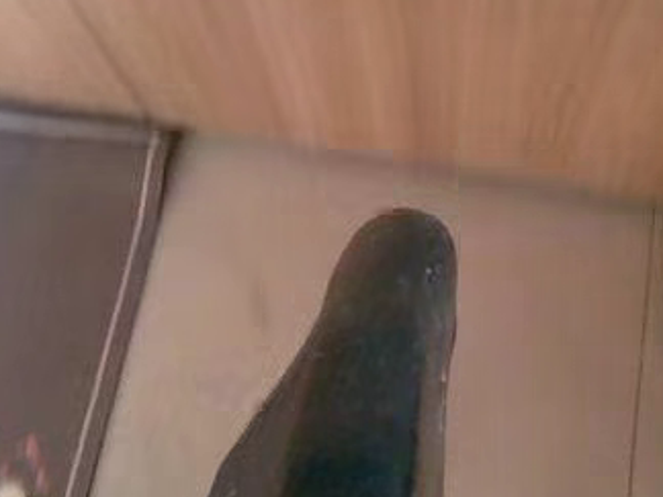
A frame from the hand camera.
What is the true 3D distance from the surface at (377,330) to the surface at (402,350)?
0.003 meters
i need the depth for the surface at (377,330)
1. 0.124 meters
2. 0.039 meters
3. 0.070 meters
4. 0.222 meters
3. 0.070 meters
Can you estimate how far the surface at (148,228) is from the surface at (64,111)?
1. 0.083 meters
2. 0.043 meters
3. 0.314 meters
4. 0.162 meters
4. 0.162 meters
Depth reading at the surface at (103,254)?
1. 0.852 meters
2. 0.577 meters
1. 0.852 meters
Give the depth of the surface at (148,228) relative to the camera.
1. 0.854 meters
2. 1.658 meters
1. 0.854 meters
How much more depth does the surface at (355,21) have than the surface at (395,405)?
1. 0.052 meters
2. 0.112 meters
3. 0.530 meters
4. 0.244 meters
3. 0.530 meters
